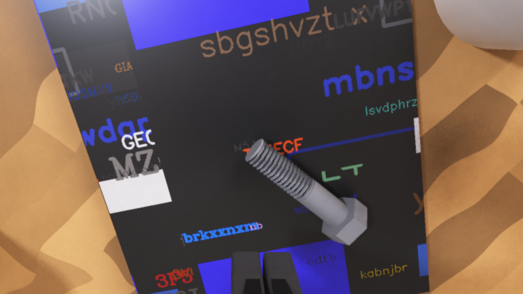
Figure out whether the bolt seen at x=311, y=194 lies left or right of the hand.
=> The bolt seen at x=311, y=194? right.
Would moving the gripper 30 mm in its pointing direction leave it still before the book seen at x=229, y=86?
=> Yep
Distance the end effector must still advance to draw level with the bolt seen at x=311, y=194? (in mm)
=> 32 mm more.
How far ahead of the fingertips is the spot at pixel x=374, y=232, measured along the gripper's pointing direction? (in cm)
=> Estimated 4.8 cm.
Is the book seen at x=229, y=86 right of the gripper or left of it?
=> Left!
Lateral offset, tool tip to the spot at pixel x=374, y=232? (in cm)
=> 6.0 cm to the right.
